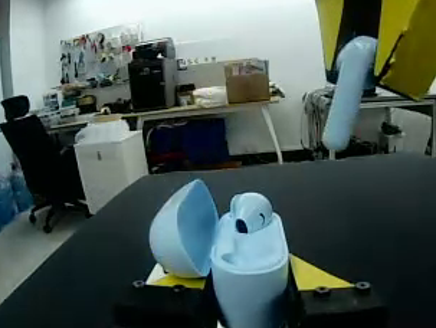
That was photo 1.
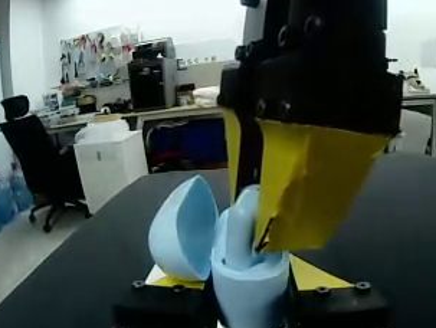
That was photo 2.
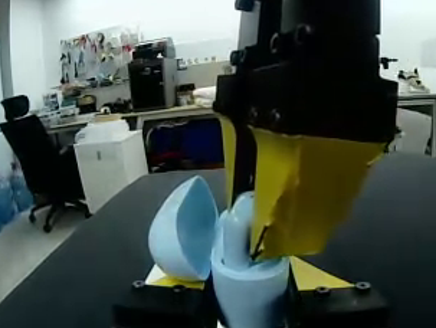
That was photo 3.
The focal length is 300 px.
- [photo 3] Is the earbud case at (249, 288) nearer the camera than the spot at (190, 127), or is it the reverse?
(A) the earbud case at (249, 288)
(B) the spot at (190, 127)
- (A) the earbud case at (249, 288)
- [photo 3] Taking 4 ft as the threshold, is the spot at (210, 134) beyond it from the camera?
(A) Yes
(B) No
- (A) Yes
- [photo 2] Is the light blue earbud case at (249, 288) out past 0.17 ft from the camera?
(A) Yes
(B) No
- (A) Yes
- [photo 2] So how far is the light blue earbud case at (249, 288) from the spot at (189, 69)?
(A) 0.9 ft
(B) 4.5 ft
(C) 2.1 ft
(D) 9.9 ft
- (D) 9.9 ft
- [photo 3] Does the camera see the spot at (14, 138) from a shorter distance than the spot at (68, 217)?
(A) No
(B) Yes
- (B) Yes
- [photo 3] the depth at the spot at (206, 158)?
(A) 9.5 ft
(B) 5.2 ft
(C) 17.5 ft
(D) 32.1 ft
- (A) 9.5 ft
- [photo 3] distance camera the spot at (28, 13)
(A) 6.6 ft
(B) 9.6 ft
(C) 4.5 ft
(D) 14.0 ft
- (B) 9.6 ft
